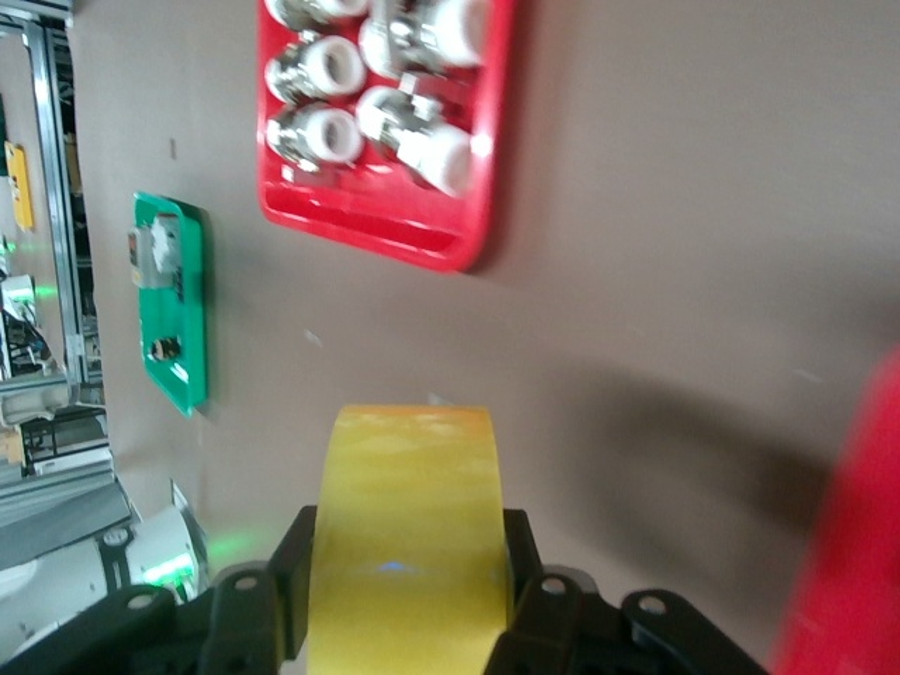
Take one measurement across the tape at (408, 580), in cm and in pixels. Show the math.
True span ≈ 4.7 cm
Edge pixels: (314, 540), (504, 540)
Apparent span = 504 - 314 = 190 px
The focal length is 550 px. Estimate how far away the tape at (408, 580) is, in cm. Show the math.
Depth = focal length × true span / apparent span = 550 × 4.7 / 190 = 13.6 cm
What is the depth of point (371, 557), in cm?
13.2
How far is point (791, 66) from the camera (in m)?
0.235
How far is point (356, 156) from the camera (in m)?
0.478
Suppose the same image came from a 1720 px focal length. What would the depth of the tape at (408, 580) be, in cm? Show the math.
Depth = focal length × true span / apparent span = 1720 × 4.7 / 190 = 42.5 cm
